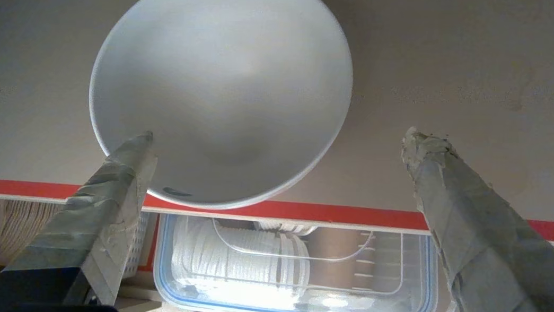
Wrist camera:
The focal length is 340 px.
Query: I'd like the distance from the camera to the red-edged shelf at (366, 214).
Result: 7.4 inches.
Query: Which one is more distant from the lens: the dish at (222, 84) or pixel (96, 28)?
Result: Pixel (96, 28).
Query: In terms of distance from the camera, by what margin does pixel (352, 252) exceed pixel (129, 186)?
Result: 11.6 inches.
Query: Would you say pixel (26, 129) sits under 3 inches away from the camera?
Result: No.
Query: Compute the norm of the vector from the dish at (222, 84) to the red-edged shelf at (366, 214).
Result: 4.4 inches.
Query: Estimate depth: pixel (290, 200).
Result: 7.6 inches.
Query: how about pixel (475, 146), is it farther than 3.6 inches from the camera
Result: Yes.
